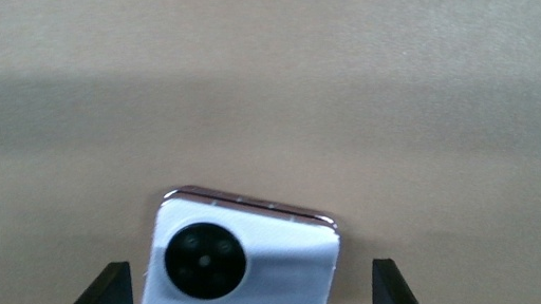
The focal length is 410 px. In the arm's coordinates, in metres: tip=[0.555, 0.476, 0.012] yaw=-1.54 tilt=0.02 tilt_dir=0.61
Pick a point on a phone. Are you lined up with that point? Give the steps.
Phone: at (242, 267)
Spot straight below the gripper: (252, 267)
Error right in the picture ≈ -0.003 m
Error up in the picture ≈ 0.003 m
Picture right, in the arm's axes = (cos(yaw), sin(yaw)) = (cos(-1.54), sin(-1.54)) = (0.031, -1.000)
Picture up, in the arm's axes = (-sin(yaw), cos(yaw)) = (1.000, 0.031)
Move = error right · picture right + error up · picture up = -0.003 · (0.031, -1.000) + 0.003 · (1.000, 0.031) = (0.003, 0.003) m
Target = tip + move = (0.555, 0.476) + (0.003, 0.003) = (0.558, 0.479) m
Length of the move = √(0.003² + 0.003²) = 0.004 m
Lined up (within 0.02 m)? 0.004 < 0.02, so yes
